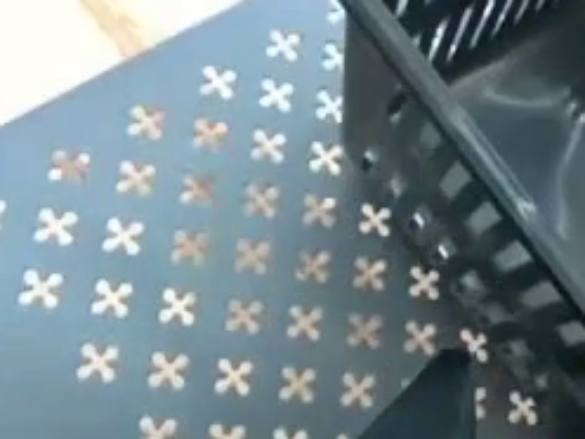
lens-to-point at (55,27) distance: 13.0 in
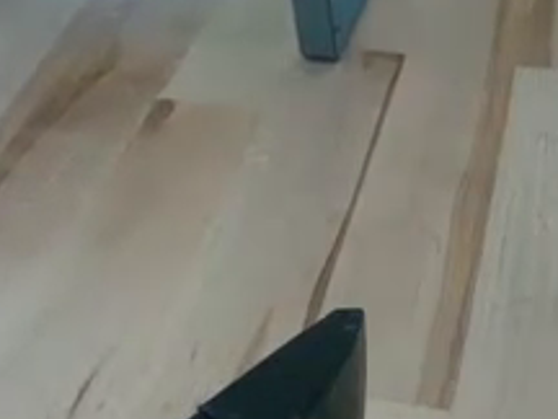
lens-to-point at (264,309) distance: 9.9 in
